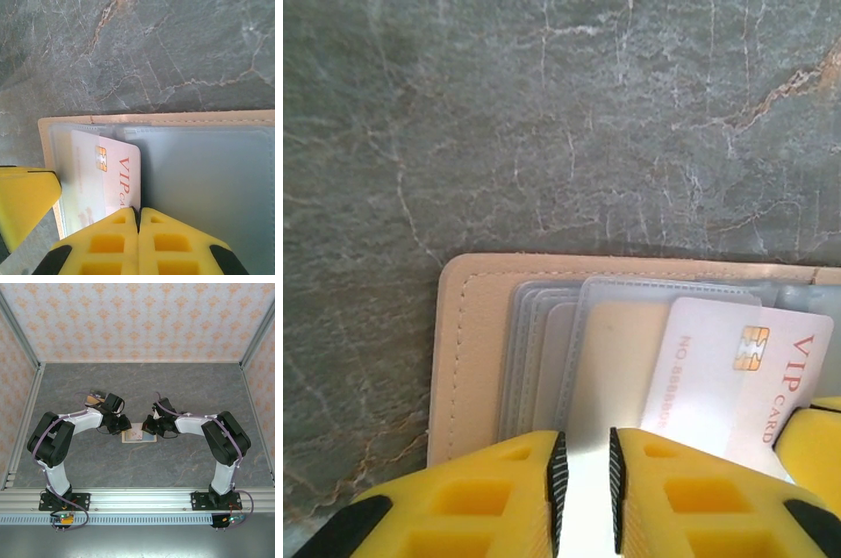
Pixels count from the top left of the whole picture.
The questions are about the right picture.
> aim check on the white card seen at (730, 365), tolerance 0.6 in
no
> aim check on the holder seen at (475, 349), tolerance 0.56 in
no
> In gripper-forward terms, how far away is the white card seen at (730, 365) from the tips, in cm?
2.6 cm
